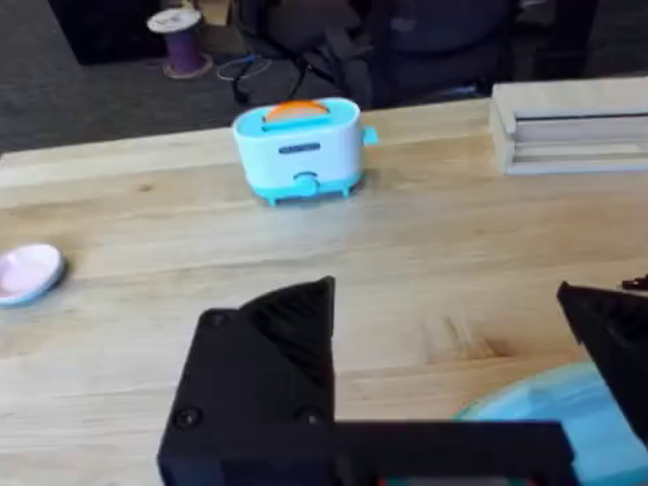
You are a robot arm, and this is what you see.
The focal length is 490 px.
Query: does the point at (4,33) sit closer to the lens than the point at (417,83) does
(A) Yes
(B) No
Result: B
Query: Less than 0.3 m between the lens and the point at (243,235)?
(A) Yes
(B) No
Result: B
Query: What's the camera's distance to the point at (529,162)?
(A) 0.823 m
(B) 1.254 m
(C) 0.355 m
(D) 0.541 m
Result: D
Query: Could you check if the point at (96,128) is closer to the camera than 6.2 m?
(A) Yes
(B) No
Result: A
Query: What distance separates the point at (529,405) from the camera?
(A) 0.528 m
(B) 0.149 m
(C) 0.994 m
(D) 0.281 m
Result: D
